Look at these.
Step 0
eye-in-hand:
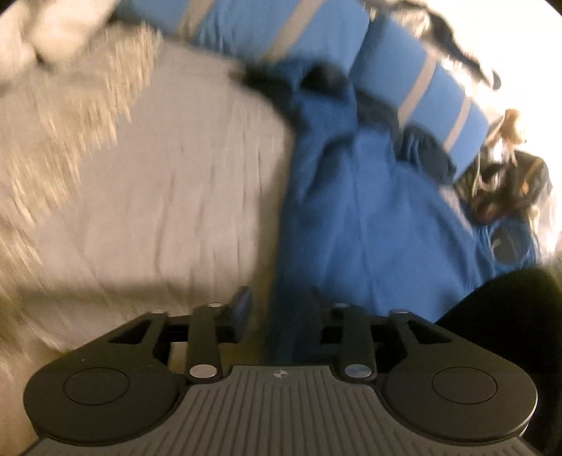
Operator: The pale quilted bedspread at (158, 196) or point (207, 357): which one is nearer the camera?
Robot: The closer one is point (207, 357).
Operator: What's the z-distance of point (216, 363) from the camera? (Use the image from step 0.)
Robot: Estimated at 6.4 cm.
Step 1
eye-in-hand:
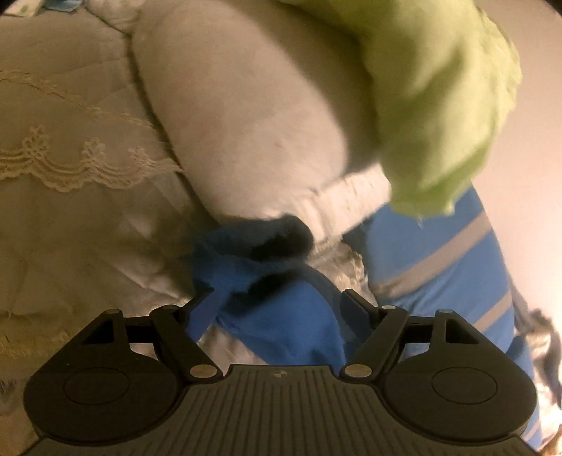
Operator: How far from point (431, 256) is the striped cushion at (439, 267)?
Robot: 2.8 cm or so.
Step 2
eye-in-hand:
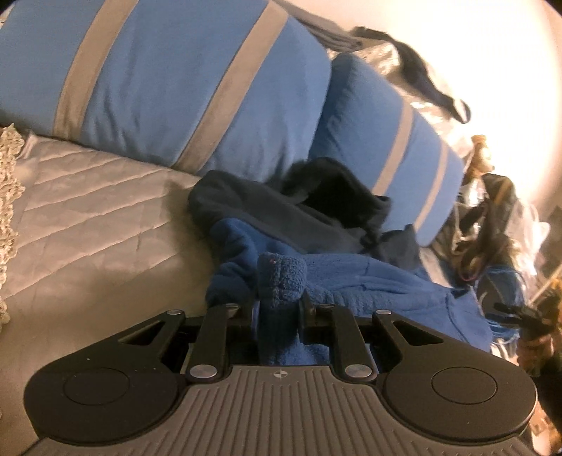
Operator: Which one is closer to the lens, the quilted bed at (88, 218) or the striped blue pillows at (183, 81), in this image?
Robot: The quilted bed, it seems.
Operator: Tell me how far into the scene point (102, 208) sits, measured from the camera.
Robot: About 23.8 cm.
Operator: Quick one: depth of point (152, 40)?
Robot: Somewhere near 23.0 cm.
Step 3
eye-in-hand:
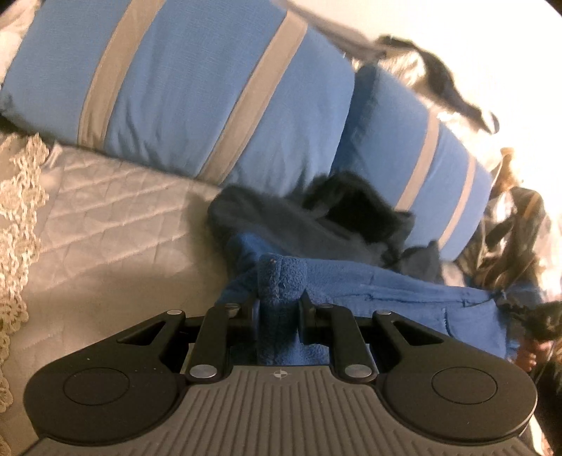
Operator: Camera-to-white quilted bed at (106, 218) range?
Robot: Around 25.1 cm.
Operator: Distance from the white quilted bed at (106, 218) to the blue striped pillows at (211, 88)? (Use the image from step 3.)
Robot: My estimate is 21.1 cm.
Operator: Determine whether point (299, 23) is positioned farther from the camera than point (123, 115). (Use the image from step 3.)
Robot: yes
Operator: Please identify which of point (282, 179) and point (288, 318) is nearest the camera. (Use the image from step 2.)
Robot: Point (288, 318) is nearer the lens.
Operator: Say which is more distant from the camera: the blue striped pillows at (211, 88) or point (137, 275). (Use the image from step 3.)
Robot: The blue striped pillows at (211, 88) are further.
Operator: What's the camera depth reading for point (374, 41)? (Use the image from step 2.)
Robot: Depth: 50.6 cm.
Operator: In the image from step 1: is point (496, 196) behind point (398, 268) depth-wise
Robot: yes
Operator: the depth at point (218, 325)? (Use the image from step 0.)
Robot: Roughly 8.7 cm from the viewpoint.
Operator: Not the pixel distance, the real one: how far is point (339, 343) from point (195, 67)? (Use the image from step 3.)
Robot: 34.7 cm
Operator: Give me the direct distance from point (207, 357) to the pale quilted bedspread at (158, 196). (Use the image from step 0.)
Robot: Close to 14.6 cm.
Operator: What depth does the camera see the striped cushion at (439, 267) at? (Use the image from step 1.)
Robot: I'd estimate 43.6 cm.
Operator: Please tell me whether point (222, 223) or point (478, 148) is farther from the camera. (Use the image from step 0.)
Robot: Point (478, 148) is farther.
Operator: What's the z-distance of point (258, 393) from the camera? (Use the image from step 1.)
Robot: 5.3 cm or so.
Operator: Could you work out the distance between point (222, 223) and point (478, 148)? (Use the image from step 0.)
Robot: Best guess: 95.2 cm.
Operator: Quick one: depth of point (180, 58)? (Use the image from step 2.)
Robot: 26.1 cm.
